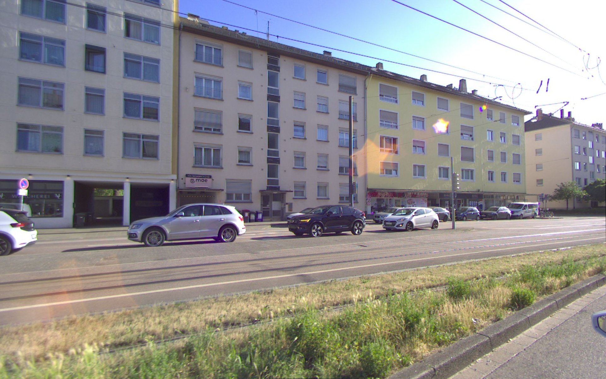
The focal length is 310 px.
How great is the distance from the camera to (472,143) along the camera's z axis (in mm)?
42243

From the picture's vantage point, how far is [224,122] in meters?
26.2

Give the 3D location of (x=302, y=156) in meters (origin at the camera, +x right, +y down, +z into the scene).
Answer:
(-0.23, -3.28, 29.85)

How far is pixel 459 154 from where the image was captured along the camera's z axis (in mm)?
40991

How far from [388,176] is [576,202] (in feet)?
150

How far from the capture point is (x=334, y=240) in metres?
11.4

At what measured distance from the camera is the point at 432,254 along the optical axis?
8485 mm

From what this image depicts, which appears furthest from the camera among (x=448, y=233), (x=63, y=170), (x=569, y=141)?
(x=569, y=141)

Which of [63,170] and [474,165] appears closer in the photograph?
[63,170]

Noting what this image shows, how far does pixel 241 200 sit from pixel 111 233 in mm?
12229

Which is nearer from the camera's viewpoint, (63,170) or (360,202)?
(63,170)

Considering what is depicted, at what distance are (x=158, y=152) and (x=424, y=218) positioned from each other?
1947cm

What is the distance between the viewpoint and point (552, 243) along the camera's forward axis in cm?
1052

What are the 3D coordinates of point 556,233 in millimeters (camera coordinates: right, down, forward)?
(11656, 1855, 14440)

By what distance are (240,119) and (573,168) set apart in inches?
2395

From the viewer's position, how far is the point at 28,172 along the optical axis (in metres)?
20.1

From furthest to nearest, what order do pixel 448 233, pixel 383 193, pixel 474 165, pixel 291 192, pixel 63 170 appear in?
pixel 474 165
pixel 383 193
pixel 291 192
pixel 63 170
pixel 448 233

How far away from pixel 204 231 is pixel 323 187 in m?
19.7

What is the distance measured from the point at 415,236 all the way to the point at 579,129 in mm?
65778

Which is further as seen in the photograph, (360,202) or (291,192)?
(360,202)

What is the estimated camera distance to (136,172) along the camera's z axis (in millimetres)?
22954

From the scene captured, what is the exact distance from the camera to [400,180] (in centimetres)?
3571

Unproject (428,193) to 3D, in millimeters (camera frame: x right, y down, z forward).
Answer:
(15881, 190, 40181)
